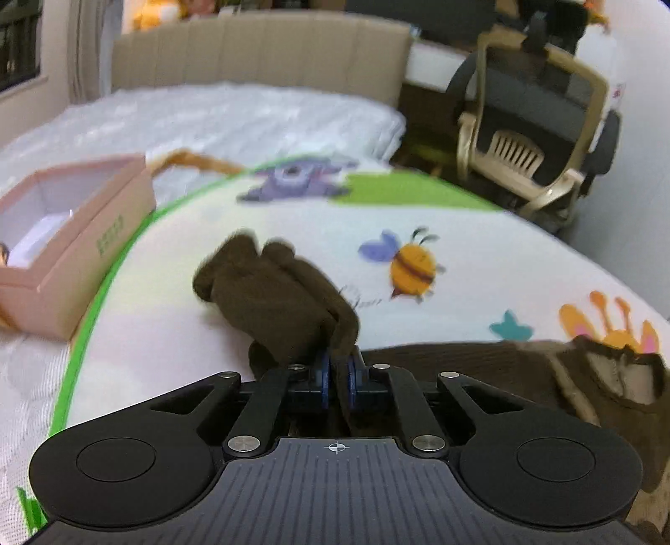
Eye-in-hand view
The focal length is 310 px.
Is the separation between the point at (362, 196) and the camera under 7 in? no
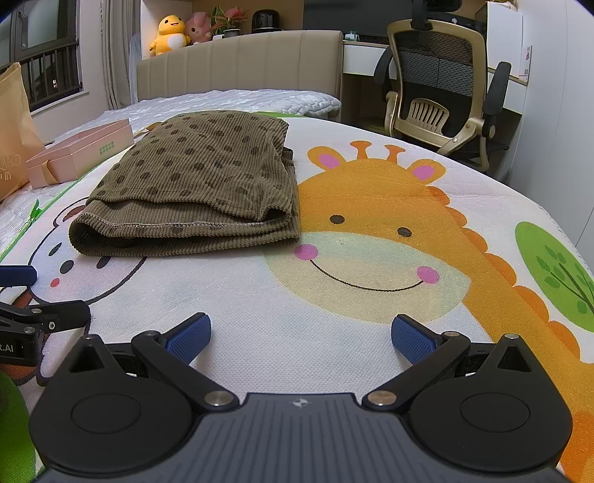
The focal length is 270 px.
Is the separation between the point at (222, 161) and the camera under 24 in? yes
